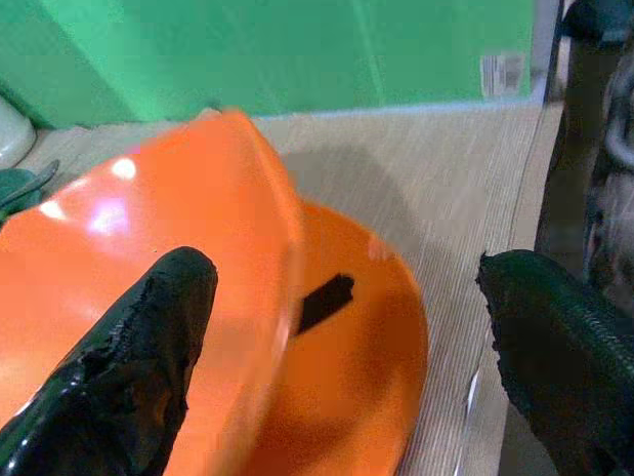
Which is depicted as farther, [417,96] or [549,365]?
[417,96]

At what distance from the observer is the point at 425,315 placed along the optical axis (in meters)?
0.170

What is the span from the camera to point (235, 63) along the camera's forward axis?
277 mm

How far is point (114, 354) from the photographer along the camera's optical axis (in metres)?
0.062

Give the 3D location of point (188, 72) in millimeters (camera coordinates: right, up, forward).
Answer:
(-94, 121, 302)

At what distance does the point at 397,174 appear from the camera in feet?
0.772

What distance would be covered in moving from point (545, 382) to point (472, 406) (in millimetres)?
86

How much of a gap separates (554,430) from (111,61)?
375mm

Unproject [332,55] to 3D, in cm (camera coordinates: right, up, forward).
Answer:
(0.9, 10.7, 24.2)

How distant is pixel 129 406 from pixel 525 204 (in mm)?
188

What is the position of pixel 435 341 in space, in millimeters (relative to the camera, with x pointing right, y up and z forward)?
(48, -42, 169)

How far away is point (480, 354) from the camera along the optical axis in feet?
0.528

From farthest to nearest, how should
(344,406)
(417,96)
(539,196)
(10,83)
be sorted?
(10,83) → (417,96) → (539,196) → (344,406)

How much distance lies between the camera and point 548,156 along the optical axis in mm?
205

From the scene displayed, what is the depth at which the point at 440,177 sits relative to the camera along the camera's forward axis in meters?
0.222

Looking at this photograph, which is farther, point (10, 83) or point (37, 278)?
point (10, 83)

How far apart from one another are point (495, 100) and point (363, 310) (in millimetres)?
140

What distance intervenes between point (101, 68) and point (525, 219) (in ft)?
1.125

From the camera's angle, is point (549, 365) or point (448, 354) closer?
point (549, 365)

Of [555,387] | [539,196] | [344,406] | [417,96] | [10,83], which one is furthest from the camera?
[10,83]

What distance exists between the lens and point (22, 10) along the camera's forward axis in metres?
0.329

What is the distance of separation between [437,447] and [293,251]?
86 mm

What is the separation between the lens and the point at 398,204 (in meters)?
0.223
